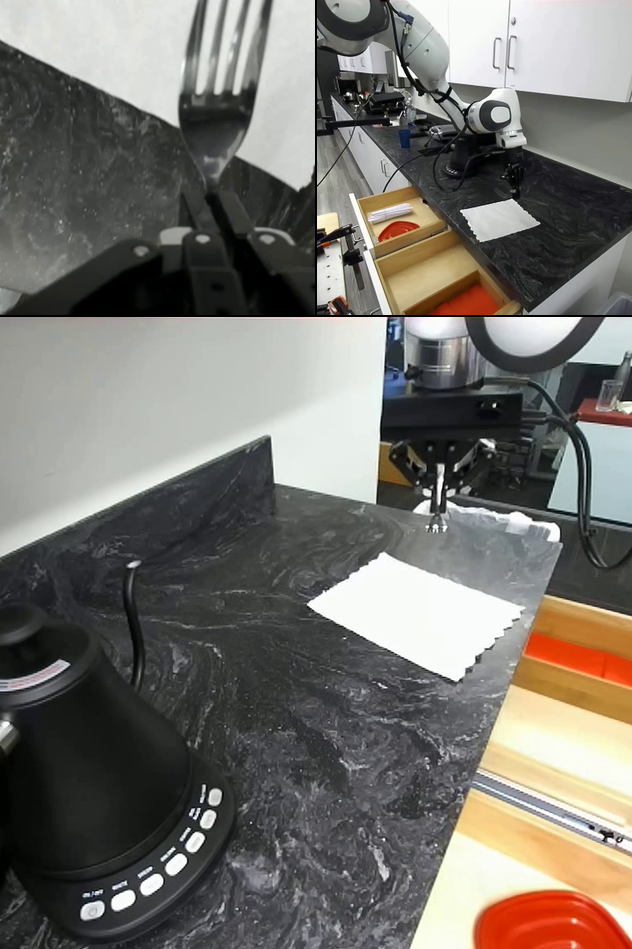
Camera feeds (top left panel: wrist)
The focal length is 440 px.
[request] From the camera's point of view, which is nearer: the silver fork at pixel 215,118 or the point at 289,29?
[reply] silver fork at pixel 215,118
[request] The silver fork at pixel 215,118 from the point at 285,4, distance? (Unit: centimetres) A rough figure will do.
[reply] 11
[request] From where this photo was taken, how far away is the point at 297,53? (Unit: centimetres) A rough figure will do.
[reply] 26
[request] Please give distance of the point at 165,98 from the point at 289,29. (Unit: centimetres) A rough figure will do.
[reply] 8
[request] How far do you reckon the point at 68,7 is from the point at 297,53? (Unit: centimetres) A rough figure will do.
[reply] 13
